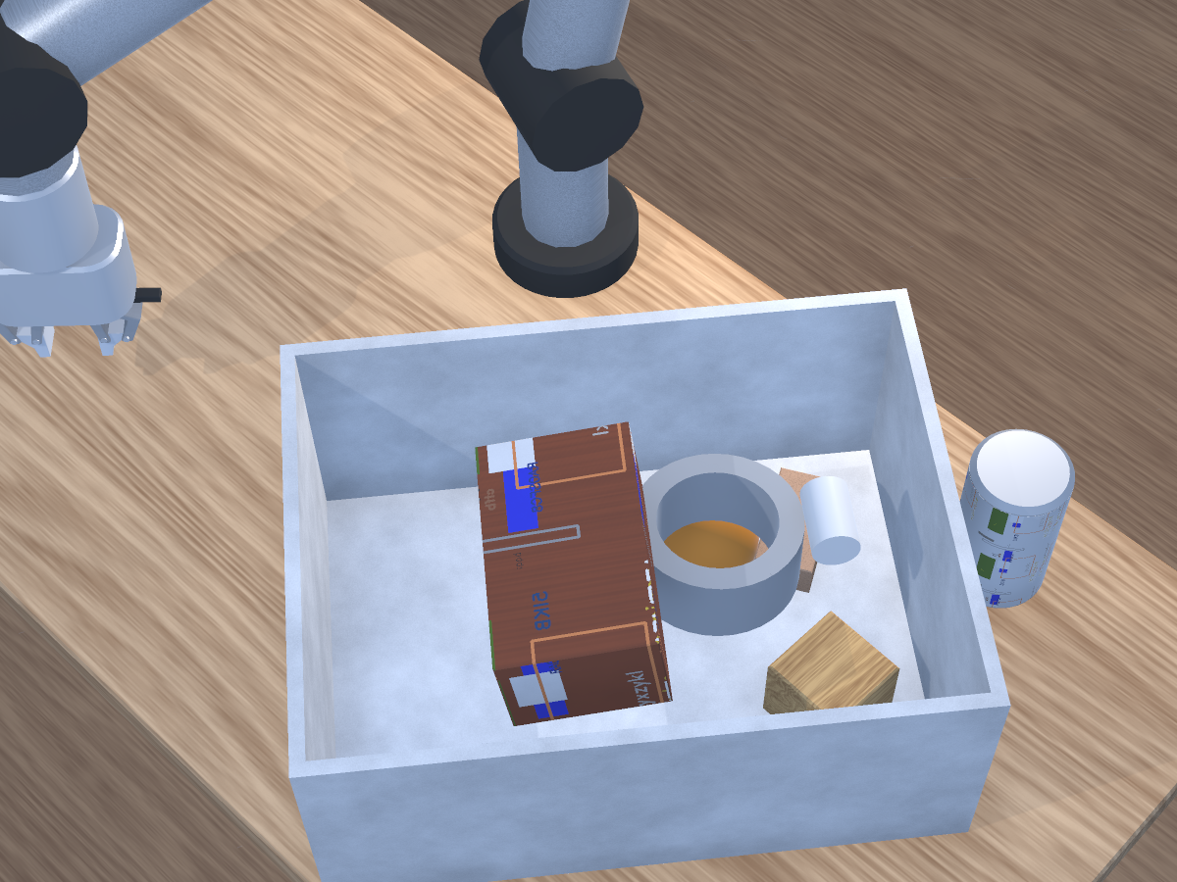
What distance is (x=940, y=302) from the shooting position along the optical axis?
7.619ft

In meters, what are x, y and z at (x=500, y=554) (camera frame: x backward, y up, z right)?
(-1.169, -0.065, -0.051)

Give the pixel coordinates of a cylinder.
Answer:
(830, 520)

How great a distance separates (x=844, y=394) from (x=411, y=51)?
0.52 metres

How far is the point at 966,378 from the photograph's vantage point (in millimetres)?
2259

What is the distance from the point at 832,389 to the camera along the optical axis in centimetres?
136.4

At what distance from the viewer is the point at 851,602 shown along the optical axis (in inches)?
53.47

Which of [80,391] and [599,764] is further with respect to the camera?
[80,391]

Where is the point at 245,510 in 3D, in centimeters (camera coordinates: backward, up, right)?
(-141.1, -4.8, -23.8)

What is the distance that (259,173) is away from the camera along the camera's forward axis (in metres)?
1.59

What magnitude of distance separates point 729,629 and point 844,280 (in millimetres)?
1154

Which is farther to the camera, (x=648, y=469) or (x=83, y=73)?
(x=648, y=469)

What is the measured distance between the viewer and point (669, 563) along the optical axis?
4.034 feet

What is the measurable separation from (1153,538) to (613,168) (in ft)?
2.55

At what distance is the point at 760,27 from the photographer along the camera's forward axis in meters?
2.58

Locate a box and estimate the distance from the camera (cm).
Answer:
[570,575], 115.3 cm

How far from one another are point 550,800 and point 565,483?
0.18 metres

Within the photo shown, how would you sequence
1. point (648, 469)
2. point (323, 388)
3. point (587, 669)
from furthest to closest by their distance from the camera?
point (648, 469)
point (323, 388)
point (587, 669)

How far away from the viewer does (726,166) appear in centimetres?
244.7
